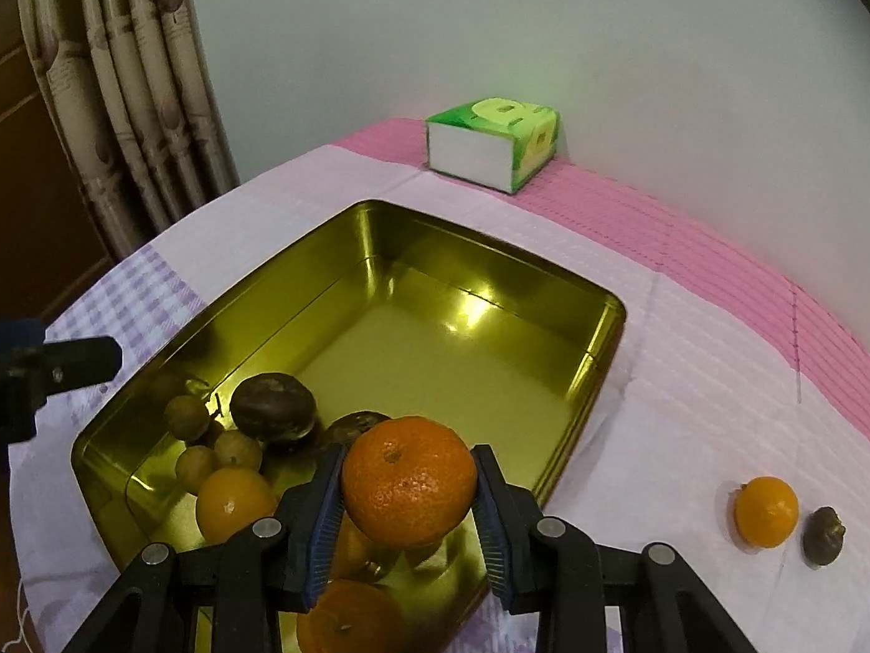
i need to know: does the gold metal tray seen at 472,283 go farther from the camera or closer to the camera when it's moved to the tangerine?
closer
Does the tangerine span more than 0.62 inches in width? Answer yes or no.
Yes
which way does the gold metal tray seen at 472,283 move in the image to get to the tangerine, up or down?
down
